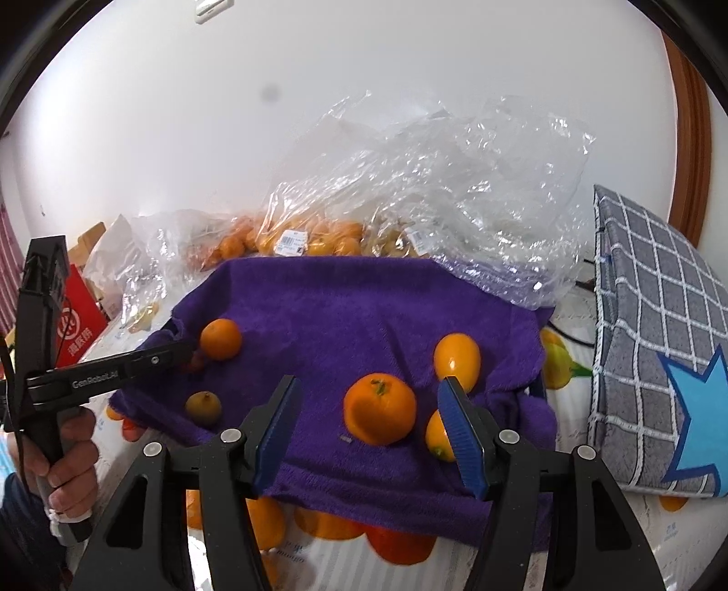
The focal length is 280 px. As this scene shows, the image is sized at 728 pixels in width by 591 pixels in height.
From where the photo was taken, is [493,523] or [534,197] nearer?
[493,523]

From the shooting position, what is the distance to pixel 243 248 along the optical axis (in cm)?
41.3

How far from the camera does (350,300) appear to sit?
27.7 centimetres

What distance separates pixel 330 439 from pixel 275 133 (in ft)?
1.505

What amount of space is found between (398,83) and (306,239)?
272 millimetres

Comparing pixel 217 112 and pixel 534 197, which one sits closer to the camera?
pixel 534 197

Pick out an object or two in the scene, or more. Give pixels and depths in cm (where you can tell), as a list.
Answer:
- small greenish-yellow fruit (204,408): 16.6 cm
- bigger orange (380,408): 14.4 cm
- grey checked cushion (659,355)
- purple towel (341,318): 25.9 cm

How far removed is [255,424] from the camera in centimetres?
7.9

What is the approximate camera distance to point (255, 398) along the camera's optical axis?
19.5 centimetres

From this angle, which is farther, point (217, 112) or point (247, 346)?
point (217, 112)

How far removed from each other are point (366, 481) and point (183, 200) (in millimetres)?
654

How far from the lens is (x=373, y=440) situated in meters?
0.145

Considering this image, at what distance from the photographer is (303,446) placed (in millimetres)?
160

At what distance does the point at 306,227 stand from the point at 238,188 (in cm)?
23.1

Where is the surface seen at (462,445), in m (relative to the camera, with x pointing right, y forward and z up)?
(0.030, 0.080, -0.044)

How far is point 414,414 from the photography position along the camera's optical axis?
0.152 m

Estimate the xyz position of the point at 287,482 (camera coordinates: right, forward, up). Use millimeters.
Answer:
(-42, 119, -88)

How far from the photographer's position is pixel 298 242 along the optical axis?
356mm
